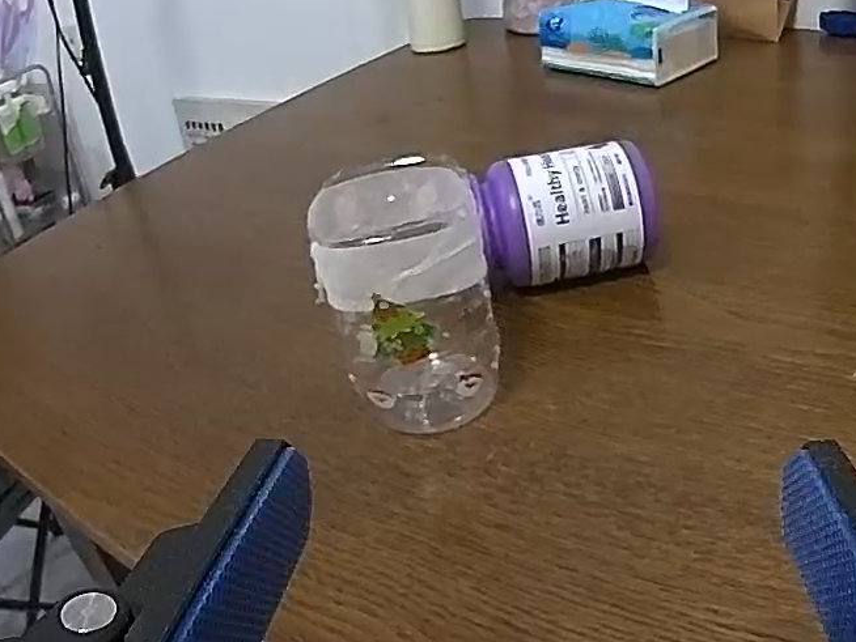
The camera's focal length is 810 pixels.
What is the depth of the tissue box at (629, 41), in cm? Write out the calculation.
Physical span ≈ 16.1 cm
Opposite edges: (539, 35), (717, 47)
Span in pixels = sqrt((717 - 539)^2 + (47 - 35)^2) = 178 px
Depth = focal length * physical span / span in pixels = 810 * 16.1 / 178 = 73.3 cm
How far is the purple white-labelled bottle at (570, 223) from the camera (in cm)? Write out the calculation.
Physical span ≈ 6.2 cm
Opposite edges: (557, 149), (580, 279)
Span in pixels = sqrt((580 - 557)^2 + (279 - 149)^2) = 132 px
Depth = focal length * physical span / span in pixels = 810 * 6.2 / 132 = 38.0 cm
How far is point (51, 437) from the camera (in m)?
0.320
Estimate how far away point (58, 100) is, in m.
1.679
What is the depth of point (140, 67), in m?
1.465
